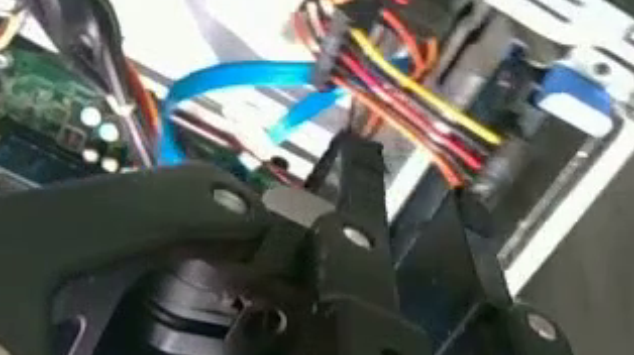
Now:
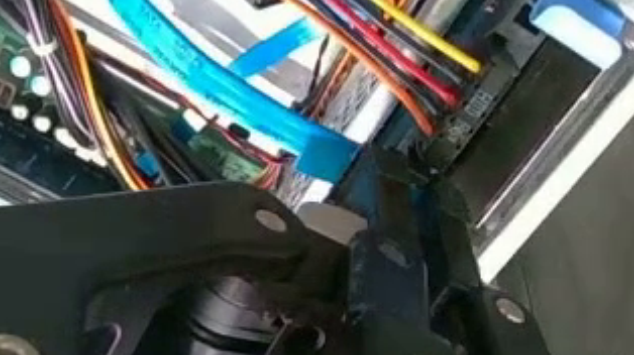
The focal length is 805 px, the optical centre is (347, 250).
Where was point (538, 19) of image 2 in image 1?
[542, 102]
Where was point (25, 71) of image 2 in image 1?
[95, 120]
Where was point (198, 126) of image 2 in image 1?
[253, 165]
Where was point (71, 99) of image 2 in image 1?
[146, 149]
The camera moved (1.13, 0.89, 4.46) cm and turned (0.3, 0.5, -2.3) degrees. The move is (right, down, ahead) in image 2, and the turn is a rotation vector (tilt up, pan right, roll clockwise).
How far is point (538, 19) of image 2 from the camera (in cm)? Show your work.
Match in image 1: (542, 102)
Lens distortion: small
Without the rotation = (542, 102) rotated by (-0.3, -0.5, 2.3) degrees = (540, 114)
Shift in y = 114 - 19 = 95 px
Pixels from centre = 114 - 250 = -136 px
Depth = (focal length * move down - pixels from centre * move ahead) / shift = (805 * 0.89 - (-136) * 4.46) / 95 = (716.45 - (-606.56)) / 95 = 1323.01 / 95 = 13.9 cm
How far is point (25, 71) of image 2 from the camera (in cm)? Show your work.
Match in image 1: (95, 120)
Lens distortion: small
Without the rotation = (95, 120) rotated by (-0.3, -0.5, 2.3) degrees = (93, 114)
Shift in x = 93 - 25 = 68 px
Pixels from centre = 93 - 347 = -254 px
Depth = (focal length * move right - pixels from centre * move ahead) / shift = (805 * 1.13 - (-254) * 4.46) / 68 = (909.65 - (-1132.84)) / 68 = 2042.49 / 68 = 30.0 cm
